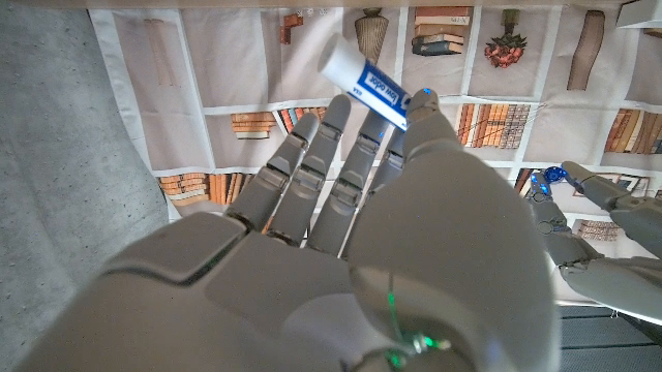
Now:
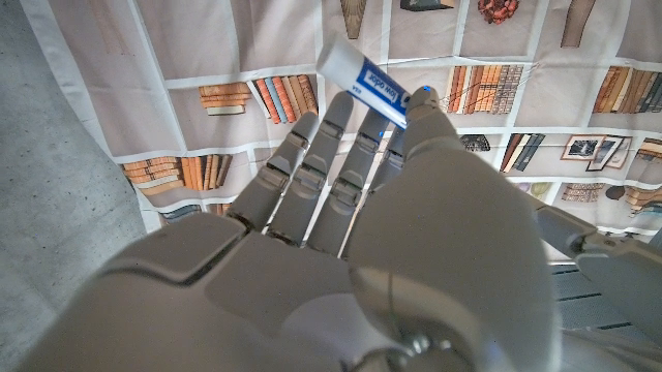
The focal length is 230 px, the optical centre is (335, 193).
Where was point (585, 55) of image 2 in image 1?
[593, 97]
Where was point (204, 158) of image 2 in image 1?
[229, 176]
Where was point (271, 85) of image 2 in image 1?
[294, 115]
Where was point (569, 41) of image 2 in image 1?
[575, 84]
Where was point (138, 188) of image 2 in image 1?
[169, 199]
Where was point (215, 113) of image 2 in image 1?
[243, 137]
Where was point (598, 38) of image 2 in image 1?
[605, 83]
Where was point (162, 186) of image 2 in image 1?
[191, 199]
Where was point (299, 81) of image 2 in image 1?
[318, 112]
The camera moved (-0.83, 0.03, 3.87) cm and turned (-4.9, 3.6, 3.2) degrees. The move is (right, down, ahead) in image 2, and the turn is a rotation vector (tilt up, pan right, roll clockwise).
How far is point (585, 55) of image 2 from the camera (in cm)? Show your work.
Match in image 1: (593, 97)
Lens distortion: small, but non-square pixels can throw off triangulation
Estimated depth ≈ 56.1 cm
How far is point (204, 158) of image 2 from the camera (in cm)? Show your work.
Match in image 1: (229, 176)
Lens distortion: small
With the camera's turn undone = (229, 176) rotated by (4.9, -3.6, -3.2) degrees = (208, 162)
Parallax in x = 208 - 204 = 4 px, too small to triangulate
Estimated depth ≈ 62.0 cm
